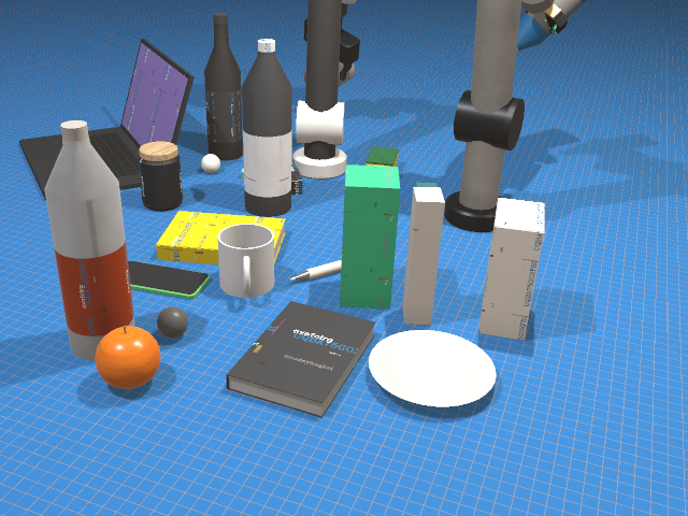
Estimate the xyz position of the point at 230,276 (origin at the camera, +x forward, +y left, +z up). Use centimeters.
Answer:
(112.5, 17.1, -2.8)

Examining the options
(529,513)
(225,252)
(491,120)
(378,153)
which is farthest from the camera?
(378,153)

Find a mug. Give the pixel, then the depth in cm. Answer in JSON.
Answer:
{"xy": [246, 263], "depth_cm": 108.3}

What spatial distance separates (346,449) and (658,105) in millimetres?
1630

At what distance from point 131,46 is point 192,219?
4.706 feet

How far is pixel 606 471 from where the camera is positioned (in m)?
0.85

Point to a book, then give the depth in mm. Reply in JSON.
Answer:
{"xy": [302, 358], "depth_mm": 968}

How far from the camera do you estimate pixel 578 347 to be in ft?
3.47

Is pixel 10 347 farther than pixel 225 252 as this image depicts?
No

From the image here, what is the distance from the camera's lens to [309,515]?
30.38 inches

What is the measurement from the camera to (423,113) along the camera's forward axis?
77.34 inches

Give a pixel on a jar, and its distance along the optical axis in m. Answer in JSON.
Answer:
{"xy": [160, 175], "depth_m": 1.351}

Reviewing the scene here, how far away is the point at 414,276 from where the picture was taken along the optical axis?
1.05 metres

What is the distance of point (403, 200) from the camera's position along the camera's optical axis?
1.47 metres

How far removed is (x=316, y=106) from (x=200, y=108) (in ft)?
1.79

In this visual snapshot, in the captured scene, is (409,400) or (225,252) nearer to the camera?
(409,400)

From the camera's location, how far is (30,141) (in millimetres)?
1653

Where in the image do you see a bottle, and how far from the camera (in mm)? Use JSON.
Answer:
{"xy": [267, 134], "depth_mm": 1310}

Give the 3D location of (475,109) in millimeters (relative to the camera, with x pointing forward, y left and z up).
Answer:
(1286, -223, 253)

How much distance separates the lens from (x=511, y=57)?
122.3 centimetres

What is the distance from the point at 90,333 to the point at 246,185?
1.639ft
